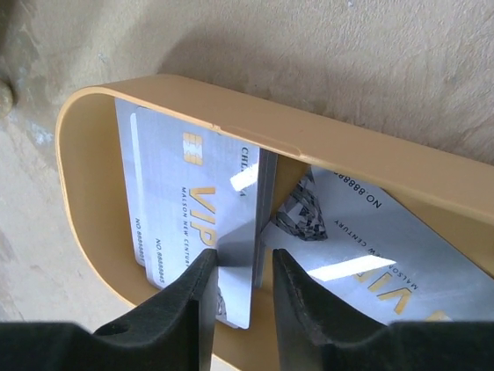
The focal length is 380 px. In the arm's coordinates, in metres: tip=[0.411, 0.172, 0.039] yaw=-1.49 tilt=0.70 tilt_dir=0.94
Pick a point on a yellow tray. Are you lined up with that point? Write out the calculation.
Yellow tray: at (486, 210)
Going straight down, the gripper lands at: (244, 256)
Gap right in the picture: about 0.073 m
Gap up in the picture: about 0.044 m
Picture right, in the arm's axes = (cos(yaw), sin(yaw)) = (cos(-1.49), sin(-1.49)) = (0.081, -0.997)
Picture up, in the arm's axes = (-sin(yaw), cos(yaw)) = (0.997, 0.081)
Move = gap right * picture right + gap up * picture up = 0.073 * (0.081, -0.997) + 0.044 * (0.997, 0.081) = (0.050, -0.069) m
Target = tip + move = (0.411, 0.172) + (0.050, -0.069) = (0.461, 0.103) m
Length of the move = sqrt(0.050^2 + (-0.069)^2) = 0.085 m
Lined up (within 0.02 m)? 0.085 >= 0.02, so no
